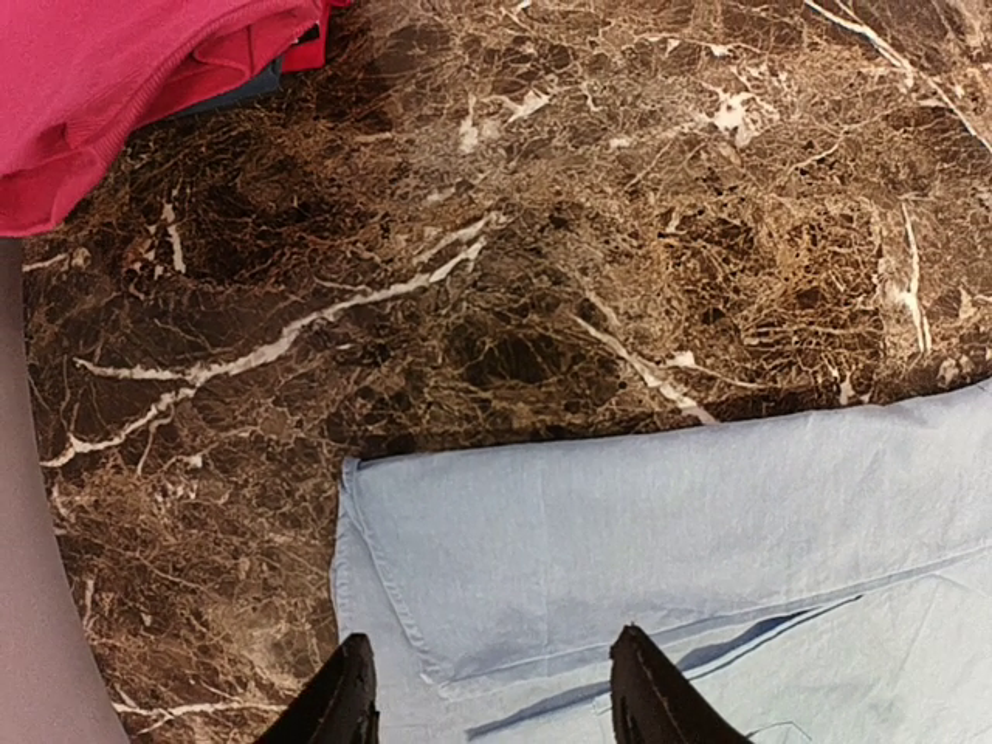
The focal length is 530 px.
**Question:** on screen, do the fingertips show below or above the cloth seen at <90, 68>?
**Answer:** below

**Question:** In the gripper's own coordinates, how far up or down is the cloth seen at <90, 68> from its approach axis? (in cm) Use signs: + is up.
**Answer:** 12.7

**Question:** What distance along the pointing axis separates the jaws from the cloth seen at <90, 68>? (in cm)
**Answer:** 8.0

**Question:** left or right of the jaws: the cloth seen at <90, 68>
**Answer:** left

